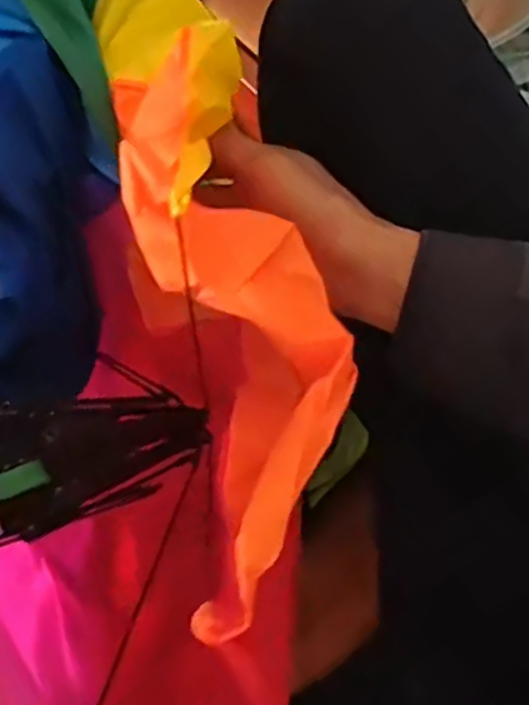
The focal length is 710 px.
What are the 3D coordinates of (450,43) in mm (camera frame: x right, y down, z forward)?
(116, -192, 432)

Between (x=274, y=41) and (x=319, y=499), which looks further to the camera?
(x=319, y=499)

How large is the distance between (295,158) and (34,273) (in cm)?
16.4

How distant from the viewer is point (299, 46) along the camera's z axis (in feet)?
1.49

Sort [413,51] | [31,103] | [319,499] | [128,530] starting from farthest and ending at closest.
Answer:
[319,499]
[128,530]
[413,51]
[31,103]

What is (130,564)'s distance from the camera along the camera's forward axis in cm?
48.6

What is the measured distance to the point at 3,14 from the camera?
1.285ft

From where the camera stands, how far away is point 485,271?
0.38 m

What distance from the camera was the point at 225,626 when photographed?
0.28m

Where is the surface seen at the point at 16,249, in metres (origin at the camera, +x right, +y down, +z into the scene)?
(-0.137, -0.056, 0.380)

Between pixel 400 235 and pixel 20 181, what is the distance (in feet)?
0.68

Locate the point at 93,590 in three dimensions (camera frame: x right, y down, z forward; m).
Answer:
(-0.104, 0.139, 0.451)

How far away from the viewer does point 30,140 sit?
383mm

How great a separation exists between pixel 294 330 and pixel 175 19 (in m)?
0.21

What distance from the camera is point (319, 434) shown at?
31.4 cm

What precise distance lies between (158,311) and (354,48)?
213mm

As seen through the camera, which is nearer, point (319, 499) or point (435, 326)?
point (435, 326)

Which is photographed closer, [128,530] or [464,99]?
[464,99]

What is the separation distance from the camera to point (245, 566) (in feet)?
0.94

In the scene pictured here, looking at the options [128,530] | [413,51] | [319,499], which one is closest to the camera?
[413,51]

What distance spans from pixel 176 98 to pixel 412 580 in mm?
295

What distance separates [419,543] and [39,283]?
261mm

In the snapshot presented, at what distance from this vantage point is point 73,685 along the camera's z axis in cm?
35.9
